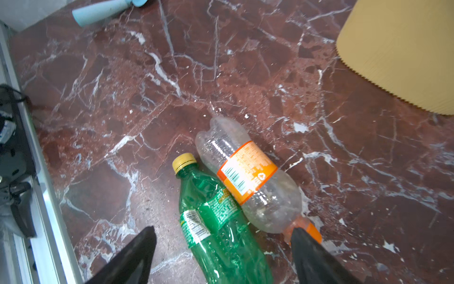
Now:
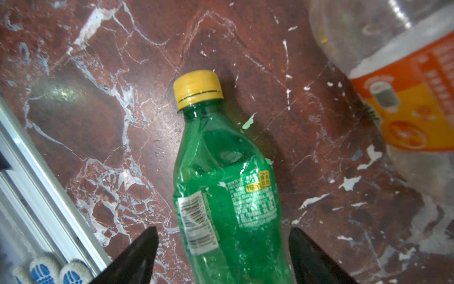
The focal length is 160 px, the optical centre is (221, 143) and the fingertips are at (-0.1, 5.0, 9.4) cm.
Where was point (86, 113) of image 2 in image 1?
[106, 188]
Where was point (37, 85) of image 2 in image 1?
[80, 175]
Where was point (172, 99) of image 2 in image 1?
[160, 175]
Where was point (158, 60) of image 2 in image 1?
[154, 157]
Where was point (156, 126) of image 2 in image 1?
[149, 191]
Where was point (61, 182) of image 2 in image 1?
[73, 242]
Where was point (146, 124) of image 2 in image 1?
[143, 191]
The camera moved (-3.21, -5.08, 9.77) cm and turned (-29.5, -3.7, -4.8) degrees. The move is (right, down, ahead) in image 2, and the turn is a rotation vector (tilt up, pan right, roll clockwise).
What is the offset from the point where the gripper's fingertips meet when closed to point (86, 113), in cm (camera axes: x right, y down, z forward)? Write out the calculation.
Match in image 1: (106, 188)
Lens distortion: small
With the camera's turn undone = (106, 188) rotated by (29.5, 3.7, 4.8) degrees = (121, 95)
Parallax in x = 121 - 86 = 35 px
Pixels from centre = 121 - 221 = -100 px
Depth = (focal length * move right - pixels from centre * move ahead) / parallax = (160 * (-3.21) - (-100) * 9.77) / 35 = (-513.6 - (-977)) / 35 = 463.4 / 35 = 13.2 cm
Right of the camera = (x - centre x) * depth / focal length = (86 - 221) * 13.2 / 160 = -11.1 cm
Down from the camera = (y - centre y) * depth / focal length = (113 - 143) * 13.2 / 160 = -2.5 cm
Offset = (right, down, depth) - fingertips = (-11.1, -2.5, 13.2) - (-0.1, 5.0, 9.4) = (-11.0, -7.5, 3.8) cm
If I closed now, would that point be between the fingertips? no
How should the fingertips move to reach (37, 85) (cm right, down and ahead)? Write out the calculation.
Match in image 1: (80, 175)
Lens distortion: small
With the camera's turn undone = (80, 175) rotated by (29.5, 3.7, 4.8) degrees = (92, 79)
Parallax in x = 92 - 37 = 55 px
Pixels from centre = 92 - 221 = -129 px
Depth = (focal length * move right - pixels from centre * move ahead) / parallax = (160 * (-3.21) - (-129) * 9.77) / 55 = (-513.6 - (-1260.33)) / 55 = 746.73 / 55 = 13.6 cm
Right of the camera: about -15.6 cm
Down from the camera: about -4.7 cm
Offset = (right, down, depth) - fingertips = (-15.6, -4.7, 13.6) - (-0.1, 5.0, 9.4) = (-15.5, -9.7, 4.2) cm
If I closed now, would that point be between the fingertips? no
